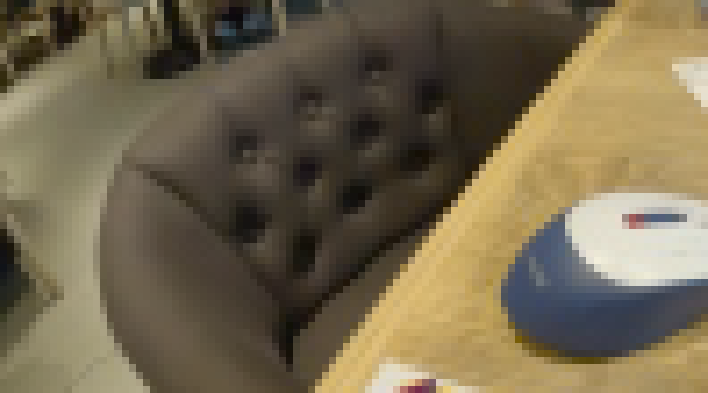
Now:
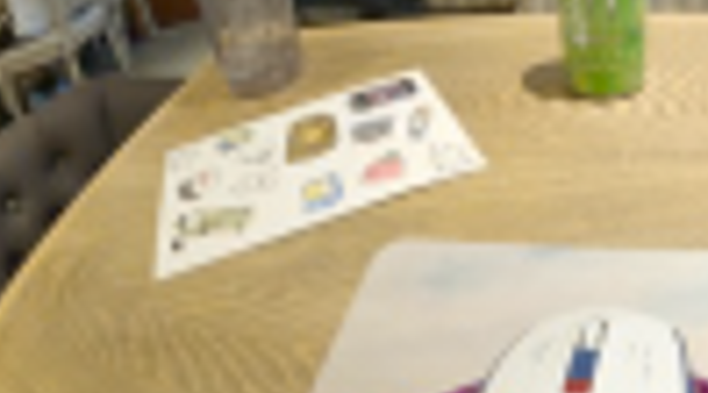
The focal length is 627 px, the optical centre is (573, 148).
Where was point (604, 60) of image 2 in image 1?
out of view
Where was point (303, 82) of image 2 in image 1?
out of view
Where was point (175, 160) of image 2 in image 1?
[690, 74]
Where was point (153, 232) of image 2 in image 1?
out of view
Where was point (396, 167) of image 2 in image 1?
out of view
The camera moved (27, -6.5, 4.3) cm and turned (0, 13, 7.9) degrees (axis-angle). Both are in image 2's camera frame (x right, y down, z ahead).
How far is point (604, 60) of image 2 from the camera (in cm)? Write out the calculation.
Same point in image 1: out of view, so can't triangulate
Depth ≈ 41.4 cm
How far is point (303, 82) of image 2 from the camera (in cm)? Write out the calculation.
Same point in image 1: out of view, so can't triangulate
Depth ≈ 48.5 cm
